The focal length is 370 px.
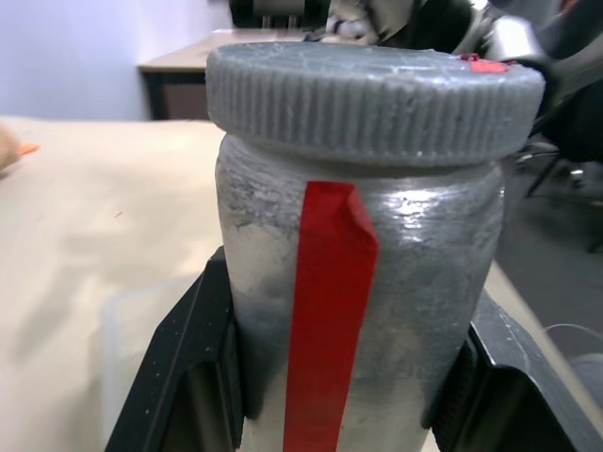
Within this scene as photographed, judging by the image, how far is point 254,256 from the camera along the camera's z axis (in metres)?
0.057

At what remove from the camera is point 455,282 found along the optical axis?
0.055 meters

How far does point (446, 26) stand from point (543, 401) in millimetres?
284

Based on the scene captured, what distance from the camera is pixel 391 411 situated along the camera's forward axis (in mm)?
62

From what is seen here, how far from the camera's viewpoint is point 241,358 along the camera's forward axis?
67 mm

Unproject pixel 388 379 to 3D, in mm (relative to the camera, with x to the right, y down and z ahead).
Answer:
(14, 24, 59)

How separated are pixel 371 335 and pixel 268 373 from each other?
20mm

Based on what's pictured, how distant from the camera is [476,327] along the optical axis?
2.51 inches

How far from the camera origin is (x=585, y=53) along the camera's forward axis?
27.9cm

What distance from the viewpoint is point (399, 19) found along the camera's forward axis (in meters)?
0.256

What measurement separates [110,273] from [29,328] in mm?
65

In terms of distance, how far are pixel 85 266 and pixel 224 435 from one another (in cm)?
28.4

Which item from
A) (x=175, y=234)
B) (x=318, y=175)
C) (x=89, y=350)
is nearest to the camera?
(x=318, y=175)

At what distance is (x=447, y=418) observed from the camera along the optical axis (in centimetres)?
6.7

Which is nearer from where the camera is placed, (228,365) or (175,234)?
(228,365)

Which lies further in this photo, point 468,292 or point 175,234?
point 175,234

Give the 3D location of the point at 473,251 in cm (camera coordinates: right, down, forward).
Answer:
(2.6, 0.4, 5.6)

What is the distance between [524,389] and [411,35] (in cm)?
26.7

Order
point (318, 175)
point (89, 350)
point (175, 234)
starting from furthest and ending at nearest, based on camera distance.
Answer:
point (175, 234), point (89, 350), point (318, 175)

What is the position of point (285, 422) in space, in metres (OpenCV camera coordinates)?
(-0.003, 0.034, 0.064)

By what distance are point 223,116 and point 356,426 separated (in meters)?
0.055

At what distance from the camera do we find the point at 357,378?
0.058 m

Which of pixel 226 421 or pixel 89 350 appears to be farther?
pixel 89 350
